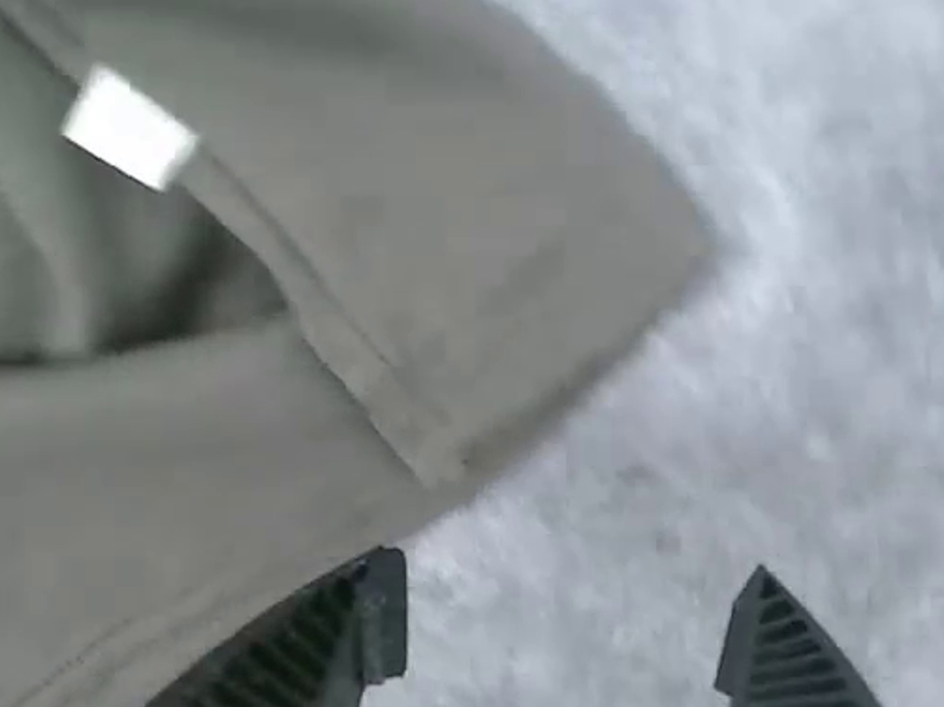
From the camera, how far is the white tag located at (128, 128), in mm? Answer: 143 mm
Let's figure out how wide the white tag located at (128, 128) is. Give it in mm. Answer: 14 mm
